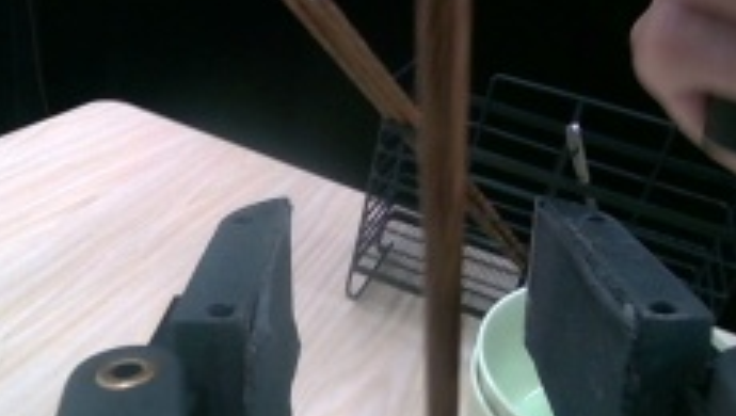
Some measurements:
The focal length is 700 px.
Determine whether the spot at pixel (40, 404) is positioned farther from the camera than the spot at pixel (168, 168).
nope
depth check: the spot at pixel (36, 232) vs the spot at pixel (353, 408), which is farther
the spot at pixel (36, 232)
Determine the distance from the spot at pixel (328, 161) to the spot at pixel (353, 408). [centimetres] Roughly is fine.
92 cm
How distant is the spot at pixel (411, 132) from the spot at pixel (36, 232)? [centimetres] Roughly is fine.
25 cm
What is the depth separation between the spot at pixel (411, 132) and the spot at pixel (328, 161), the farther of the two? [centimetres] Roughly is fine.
88 cm
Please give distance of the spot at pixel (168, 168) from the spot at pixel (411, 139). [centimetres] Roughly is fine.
24 cm
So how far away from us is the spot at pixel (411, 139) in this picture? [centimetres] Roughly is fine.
39 cm
